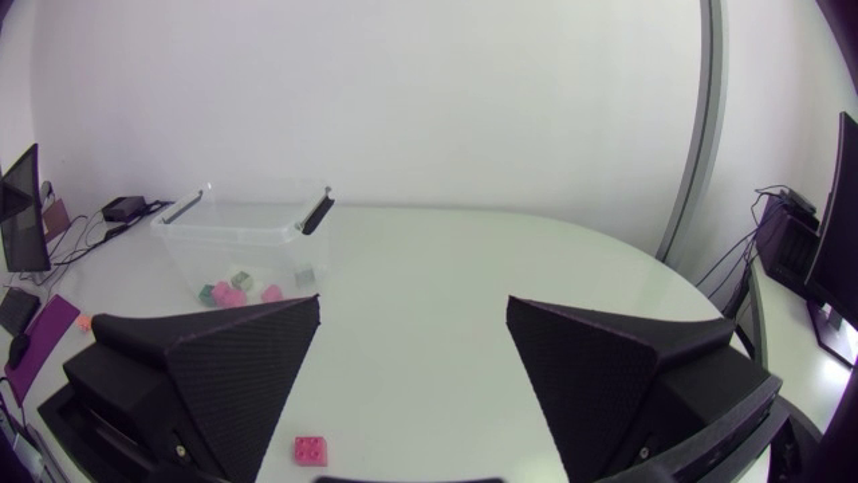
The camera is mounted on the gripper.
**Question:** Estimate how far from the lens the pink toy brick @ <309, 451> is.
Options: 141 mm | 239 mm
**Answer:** 239 mm

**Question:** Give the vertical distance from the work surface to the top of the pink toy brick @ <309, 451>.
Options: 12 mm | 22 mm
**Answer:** 22 mm

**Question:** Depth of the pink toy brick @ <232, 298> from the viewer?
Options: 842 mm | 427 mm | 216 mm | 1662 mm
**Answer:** 427 mm

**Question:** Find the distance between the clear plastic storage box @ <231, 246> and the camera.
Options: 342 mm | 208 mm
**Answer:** 342 mm

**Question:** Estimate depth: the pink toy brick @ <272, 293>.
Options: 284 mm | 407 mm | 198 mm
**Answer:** 407 mm

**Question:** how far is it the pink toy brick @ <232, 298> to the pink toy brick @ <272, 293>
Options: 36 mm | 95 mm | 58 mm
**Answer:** 95 mm

